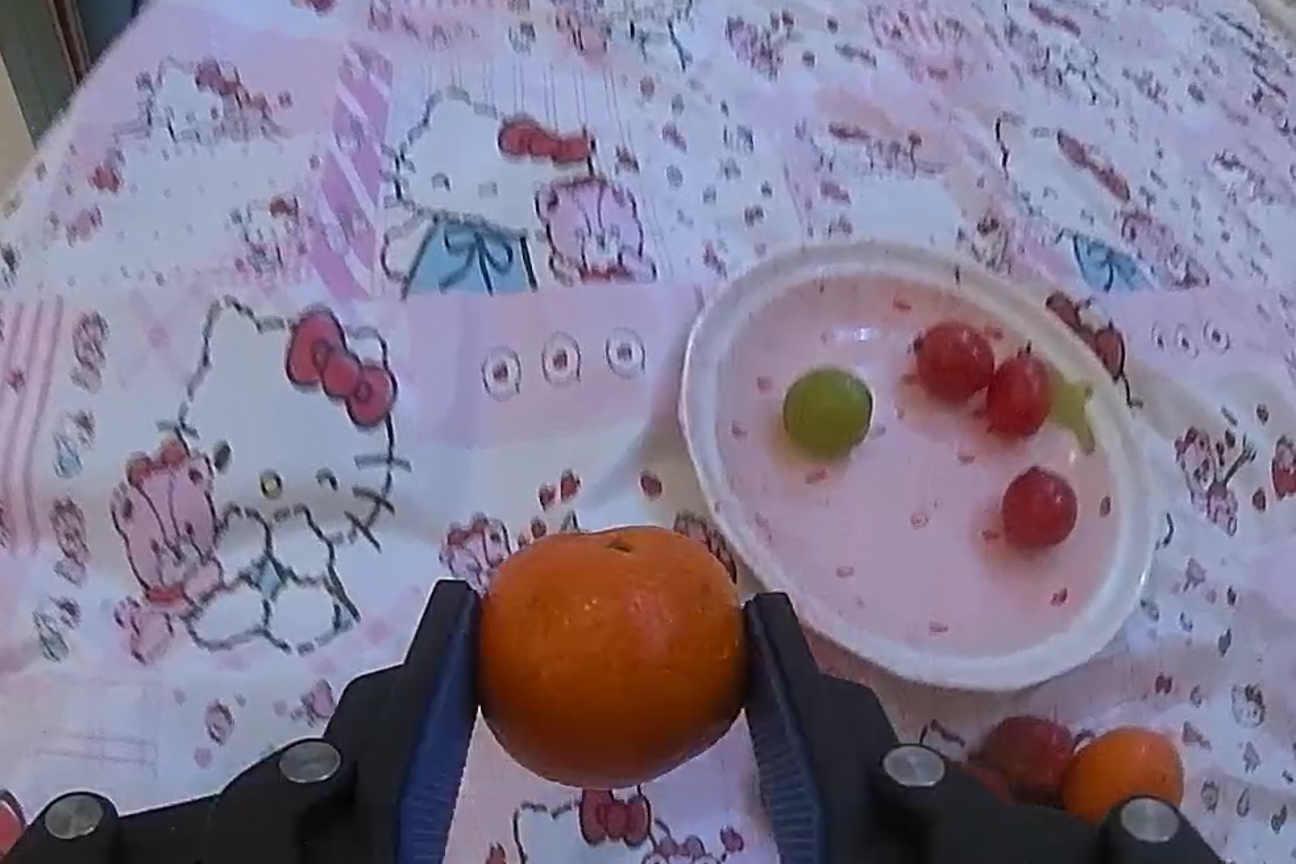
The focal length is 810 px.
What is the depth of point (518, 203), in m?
0.33
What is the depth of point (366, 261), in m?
0.30
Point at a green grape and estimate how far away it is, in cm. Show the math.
Pixel: (826, 412)
Opposite edges: (813, 453), (841, 369)
Size in the image = sqrt((841 - 813)^2 + (453 - 369)^2) = 89 px
Physical size: about 3.2 cm
Depth = focal length * physical size / size in the image = 810 * 3.2 / 89 = 29.1 cm
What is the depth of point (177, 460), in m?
0.24
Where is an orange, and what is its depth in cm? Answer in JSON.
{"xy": [614, 656], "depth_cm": 10.2}
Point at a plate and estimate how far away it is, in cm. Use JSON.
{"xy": [884, 544], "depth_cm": 27.9}
